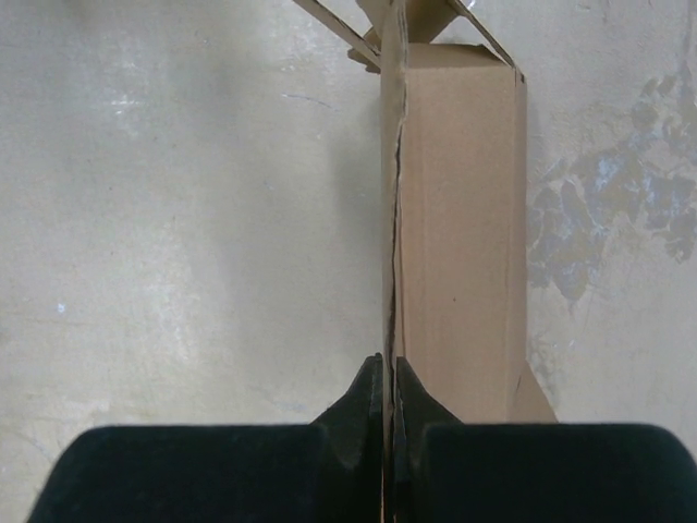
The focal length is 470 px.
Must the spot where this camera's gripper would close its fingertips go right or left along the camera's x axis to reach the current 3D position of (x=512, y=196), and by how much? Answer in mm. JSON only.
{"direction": "right", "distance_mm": 57}

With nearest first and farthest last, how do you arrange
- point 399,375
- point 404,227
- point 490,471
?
point 490,471 → point 399,375 → point 404,227

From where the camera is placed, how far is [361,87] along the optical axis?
29.6 cm

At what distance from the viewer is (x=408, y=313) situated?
0.677ft

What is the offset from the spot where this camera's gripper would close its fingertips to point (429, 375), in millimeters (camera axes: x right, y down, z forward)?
(25, 24, 67)

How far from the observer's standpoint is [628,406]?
33.0 cm

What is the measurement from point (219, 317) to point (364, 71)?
18.3cm

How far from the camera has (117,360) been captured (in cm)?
32.3

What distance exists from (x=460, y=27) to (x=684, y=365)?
28.9cm

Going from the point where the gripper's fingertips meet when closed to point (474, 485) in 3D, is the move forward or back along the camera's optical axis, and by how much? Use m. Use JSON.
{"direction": "back", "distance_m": 0.114}

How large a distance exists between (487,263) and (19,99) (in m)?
0.288

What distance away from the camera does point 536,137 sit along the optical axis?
300 mm

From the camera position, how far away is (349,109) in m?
0.298

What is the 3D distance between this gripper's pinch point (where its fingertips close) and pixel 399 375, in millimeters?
29

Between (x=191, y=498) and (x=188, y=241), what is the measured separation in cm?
29.4

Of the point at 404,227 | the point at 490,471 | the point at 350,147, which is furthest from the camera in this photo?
the point at 350,147

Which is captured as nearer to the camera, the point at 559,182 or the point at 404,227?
the point at 404,227

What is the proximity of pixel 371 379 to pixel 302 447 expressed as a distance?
0.275 feet

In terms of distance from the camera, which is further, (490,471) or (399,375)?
(399,375)

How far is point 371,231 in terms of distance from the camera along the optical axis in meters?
0.310

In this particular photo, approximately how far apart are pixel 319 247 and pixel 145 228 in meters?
0.109

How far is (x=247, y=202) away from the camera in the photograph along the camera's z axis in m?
0.307

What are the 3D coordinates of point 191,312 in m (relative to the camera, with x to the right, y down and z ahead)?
(-0.102, 0.033, 0.318)

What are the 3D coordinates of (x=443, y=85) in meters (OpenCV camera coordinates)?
(0.038, -0.070, 0.186)

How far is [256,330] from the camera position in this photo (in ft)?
1.051

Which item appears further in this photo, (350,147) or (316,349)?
(316,349)

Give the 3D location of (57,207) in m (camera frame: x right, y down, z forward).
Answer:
(-0.178, -0.033, 0.308)
